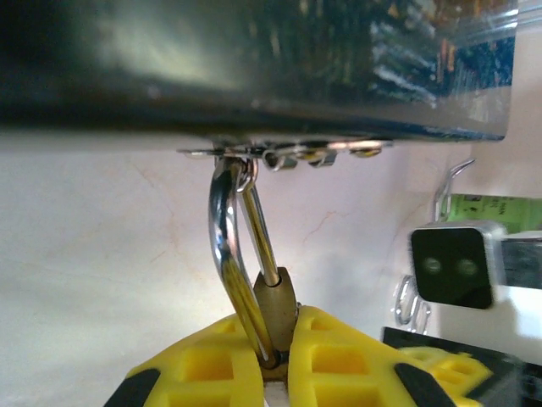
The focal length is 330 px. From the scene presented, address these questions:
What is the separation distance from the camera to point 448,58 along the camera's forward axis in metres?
0.074

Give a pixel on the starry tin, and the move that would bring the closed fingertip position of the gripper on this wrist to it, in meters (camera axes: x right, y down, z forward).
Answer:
(255, 59), offset (-0.003, -0.051, -0.056)

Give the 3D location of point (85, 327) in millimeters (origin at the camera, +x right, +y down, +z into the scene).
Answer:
(-55, 37, 98)

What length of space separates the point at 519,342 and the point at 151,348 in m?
0.172

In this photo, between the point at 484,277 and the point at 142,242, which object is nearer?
the point at 142,242

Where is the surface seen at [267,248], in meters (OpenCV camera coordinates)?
(-0.001, 0.011, 0.079)

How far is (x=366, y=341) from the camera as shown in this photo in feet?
0.235

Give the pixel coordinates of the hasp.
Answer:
(284, 154)

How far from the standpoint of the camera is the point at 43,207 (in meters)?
0.088

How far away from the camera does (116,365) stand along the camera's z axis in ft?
0.350

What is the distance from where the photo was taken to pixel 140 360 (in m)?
0.113

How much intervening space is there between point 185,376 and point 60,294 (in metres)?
0.054

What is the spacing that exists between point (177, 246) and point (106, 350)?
3.9 cm

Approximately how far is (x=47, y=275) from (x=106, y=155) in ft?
0.122

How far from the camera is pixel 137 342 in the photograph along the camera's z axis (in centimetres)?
11.2

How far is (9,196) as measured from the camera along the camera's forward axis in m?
0.082

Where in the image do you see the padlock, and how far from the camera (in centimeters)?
(279, 313), 8.3 centimeters

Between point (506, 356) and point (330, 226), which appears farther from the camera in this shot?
point (330, 226)

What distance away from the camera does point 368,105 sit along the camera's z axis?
0.053m
